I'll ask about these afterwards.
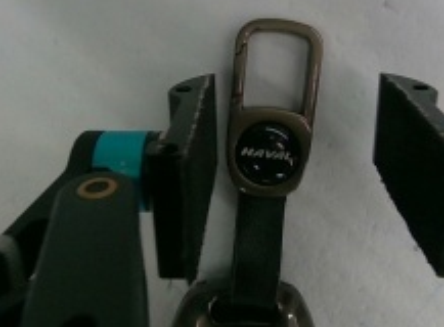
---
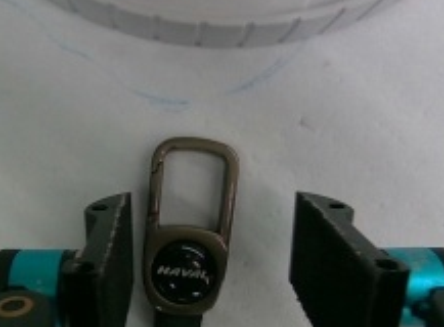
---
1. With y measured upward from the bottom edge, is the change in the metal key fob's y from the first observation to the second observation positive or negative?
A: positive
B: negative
B
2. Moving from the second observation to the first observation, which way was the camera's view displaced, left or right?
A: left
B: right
A
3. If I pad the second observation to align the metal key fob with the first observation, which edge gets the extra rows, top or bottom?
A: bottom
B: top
A
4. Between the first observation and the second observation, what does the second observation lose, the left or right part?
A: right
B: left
B
